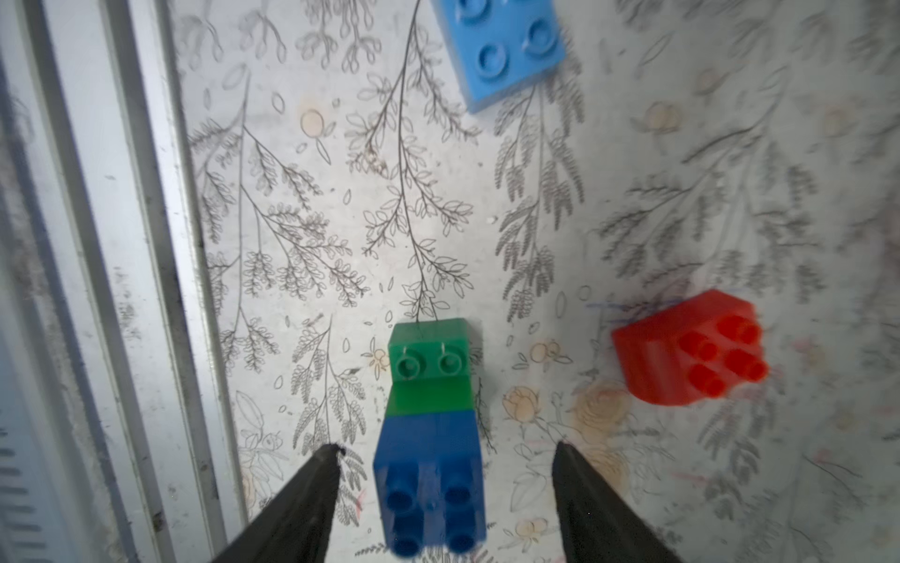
### As viewed from the wrist camera, by how much is the small blue brick seen at (501, 36) above or below the gripper's line?
Move 4.2 inches up.

### Checking alignment with the small blue brick seen at (501, 36): does the arm go left or right?
Should be right.

### Question for the scene: gripper goes 5 inches ahead in its facing direction — is the small blue brick seen at (501, 36) still beyond it?
No

### In the left-right direction, how far is the dark blue lego brick seen at (429, 482) from the fingers?
0.2 inches to the left, roughly.

### Give me the depth of the dark blue lego brick seen at (429, 482).
Around 3.5 inches.

